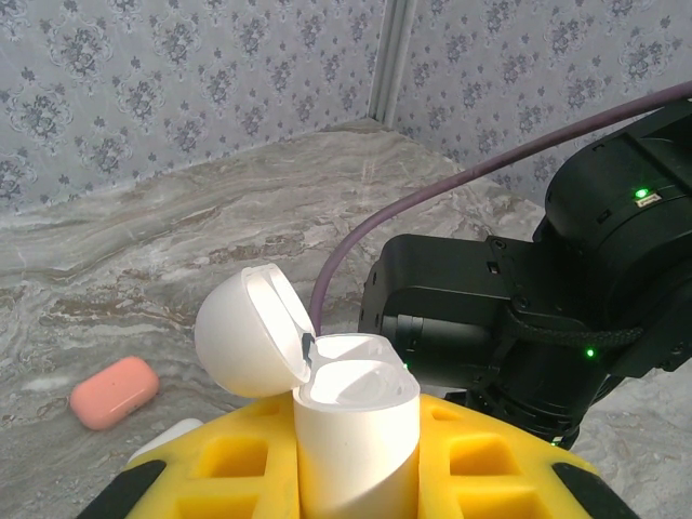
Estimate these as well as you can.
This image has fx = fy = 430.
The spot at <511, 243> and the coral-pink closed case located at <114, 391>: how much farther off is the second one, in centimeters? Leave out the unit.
13.1

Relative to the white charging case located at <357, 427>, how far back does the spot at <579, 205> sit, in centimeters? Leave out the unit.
10.6

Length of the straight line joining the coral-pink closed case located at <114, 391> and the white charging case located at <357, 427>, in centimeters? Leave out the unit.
33.3

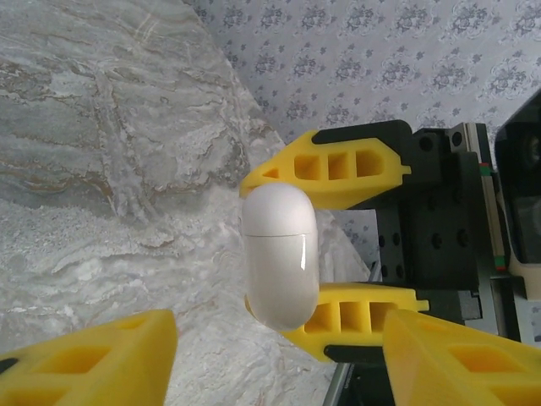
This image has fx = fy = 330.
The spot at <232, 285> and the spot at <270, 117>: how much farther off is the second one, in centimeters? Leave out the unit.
33.1

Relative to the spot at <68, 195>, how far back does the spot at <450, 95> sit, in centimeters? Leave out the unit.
26.8

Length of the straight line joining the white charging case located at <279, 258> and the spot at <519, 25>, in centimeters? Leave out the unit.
61.8

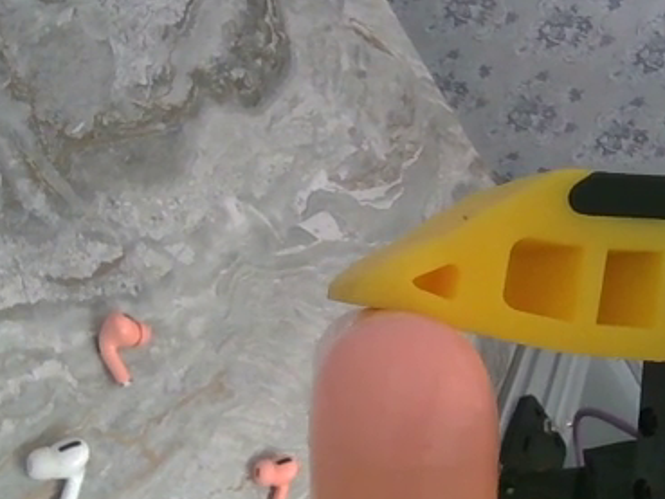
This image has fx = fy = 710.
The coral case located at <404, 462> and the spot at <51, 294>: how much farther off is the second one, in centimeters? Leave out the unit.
24.1

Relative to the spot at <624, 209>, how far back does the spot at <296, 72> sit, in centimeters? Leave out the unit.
39.3

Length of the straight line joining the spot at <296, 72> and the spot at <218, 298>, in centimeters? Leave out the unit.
18.1

